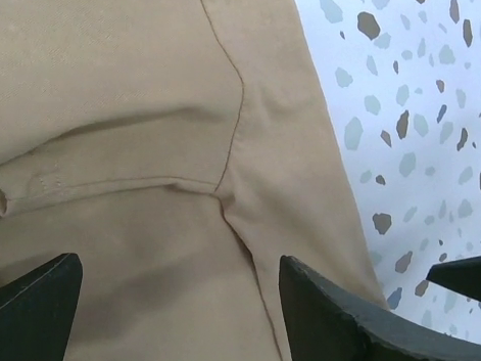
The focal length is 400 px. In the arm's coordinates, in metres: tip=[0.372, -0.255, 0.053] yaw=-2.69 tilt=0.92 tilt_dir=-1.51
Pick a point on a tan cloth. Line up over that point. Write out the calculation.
Tan cloth: pixel (106, 105)
Spot straight below the gripper: (146, 251)
Offset right in the picture ≈ -0.021 m
Offset up in the picture ≈ 0.061 m
Picture right, in the arm's axes = (cos(yaw), sin(yaw)) = (cos(-2.69), sin(-2.69)) = (-0.900, -0.436)
Picture up, in the arm's axes = (-sin(yaw), cos(yaw)) = (0.436, -0.900)
Move = offset right × picture right + offset up × picture up = -0.021 × (-0.900, -0.436) + 0.061 × (0.436, -0.900) = (0.045, -0.046) m
Goal = tip + move = (0.372, -0.255) + (0.045, -0.046) = (0.417, -0.301) m
Distance to move = √(0.045² + (-0.046)²) = 0.064 m
Already lined up (within 0.02 m)? 0.064 ≥ 0.02, so no
